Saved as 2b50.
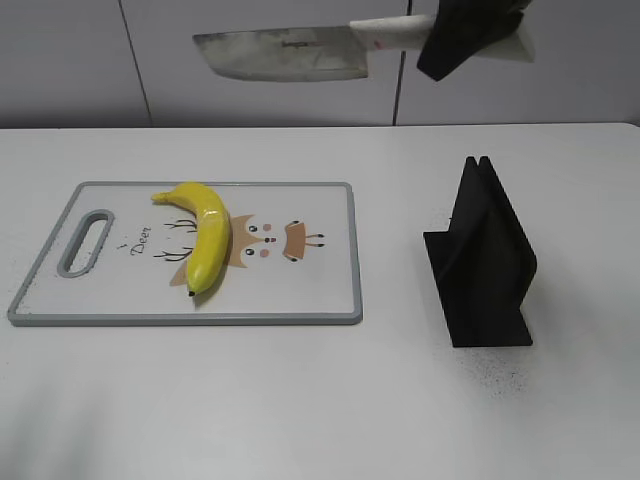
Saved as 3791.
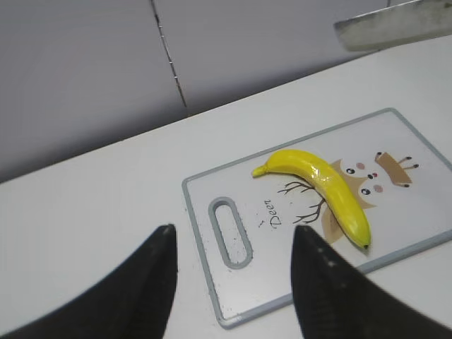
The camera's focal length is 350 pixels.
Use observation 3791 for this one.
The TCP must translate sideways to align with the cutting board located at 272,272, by 2.0 inches to the right.
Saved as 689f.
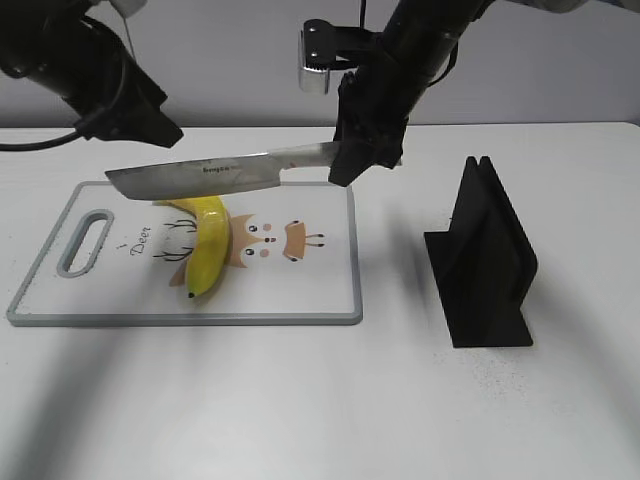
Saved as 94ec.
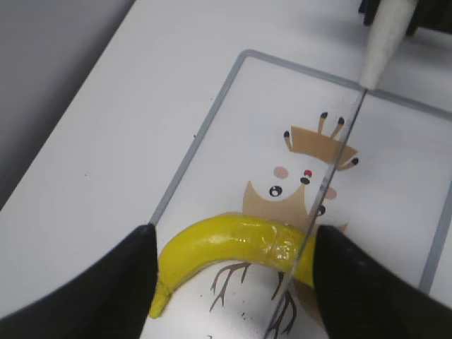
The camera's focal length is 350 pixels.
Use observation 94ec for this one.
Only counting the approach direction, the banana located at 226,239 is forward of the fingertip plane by 4.7 inches.
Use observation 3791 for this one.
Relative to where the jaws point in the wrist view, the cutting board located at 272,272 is 8.2 inches down.
